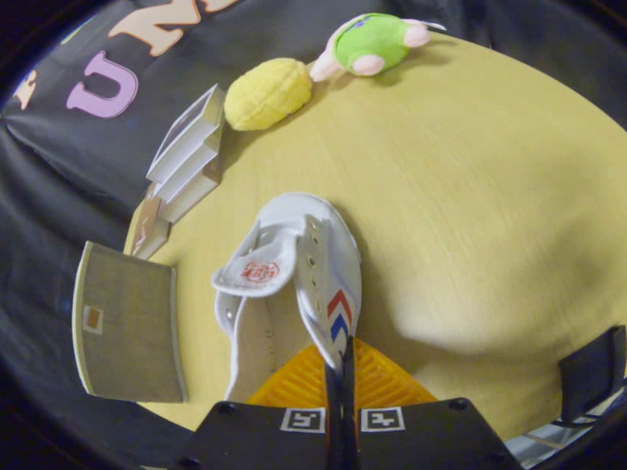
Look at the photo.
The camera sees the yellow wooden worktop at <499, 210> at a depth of 15.6 cm.
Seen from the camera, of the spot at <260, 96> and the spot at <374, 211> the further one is the spot at <260, 96>.
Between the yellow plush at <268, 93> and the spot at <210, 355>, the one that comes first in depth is the spot at <210, 355>.
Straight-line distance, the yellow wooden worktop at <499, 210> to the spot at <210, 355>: 37.0 cm.
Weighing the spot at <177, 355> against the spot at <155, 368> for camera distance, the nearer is the spot at <155, 368>.
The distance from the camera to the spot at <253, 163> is 38.1 cm.
